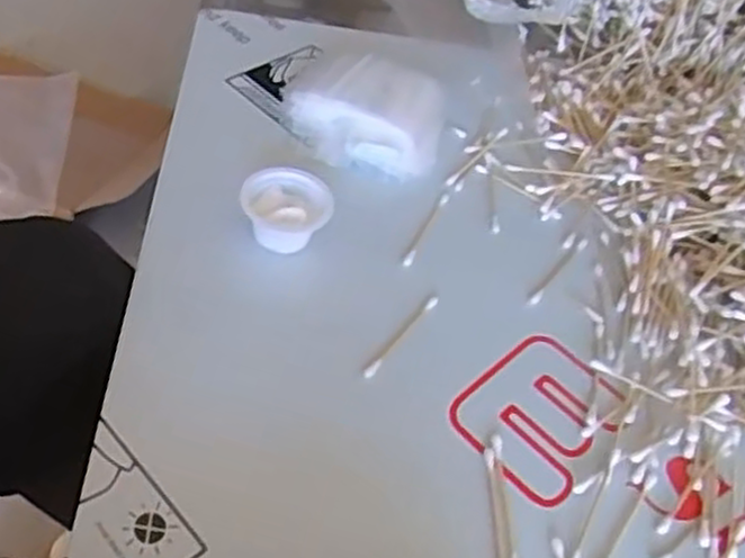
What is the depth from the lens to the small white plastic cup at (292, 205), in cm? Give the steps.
Opposite edges: (240, 206), (334, 206)
Real span across the view ≈ 5.7 cm
Span in pixels = 334 − 240 = 94 px
Focal length ≈ 820 px
Depth = focal length × real span ÷ span in pixels = 820 × 5.7 ÷ 94 = 49.7 cm
